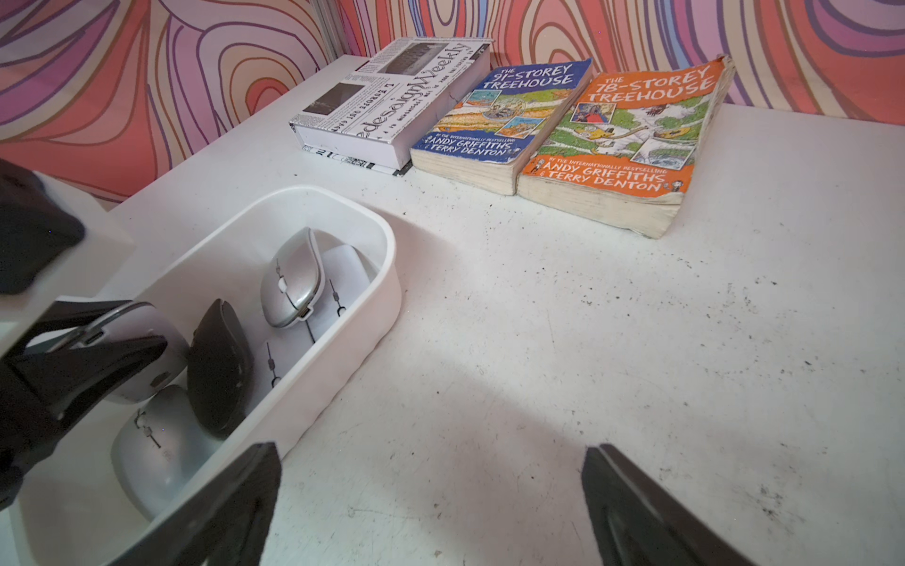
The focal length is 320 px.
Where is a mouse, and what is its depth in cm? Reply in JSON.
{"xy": [161, 449], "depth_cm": 21.4}
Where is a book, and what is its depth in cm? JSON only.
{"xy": [611, 170], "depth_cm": 27.6}
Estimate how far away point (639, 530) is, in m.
0.07
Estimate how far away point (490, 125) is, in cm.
35.2
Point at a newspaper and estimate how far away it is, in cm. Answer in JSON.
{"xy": [369, 107], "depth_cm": 40.7}
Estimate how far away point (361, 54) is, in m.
0.67
